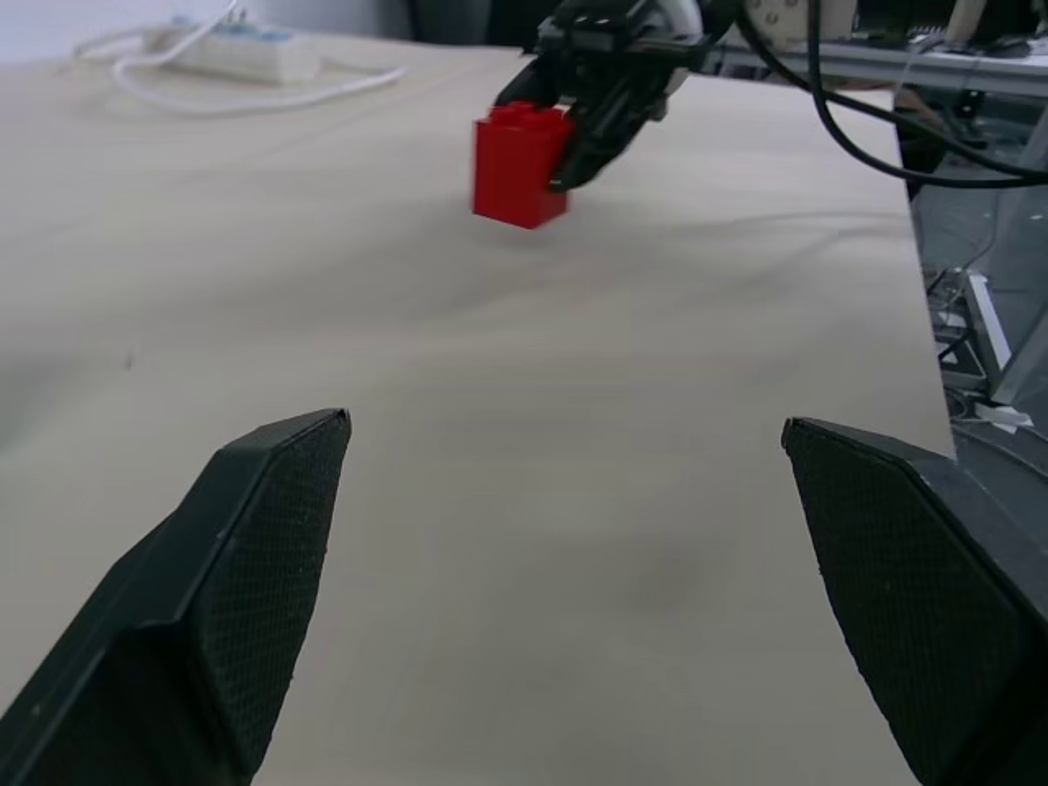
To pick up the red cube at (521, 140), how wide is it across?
4.0 centimeters
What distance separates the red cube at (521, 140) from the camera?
30.6 centimeters
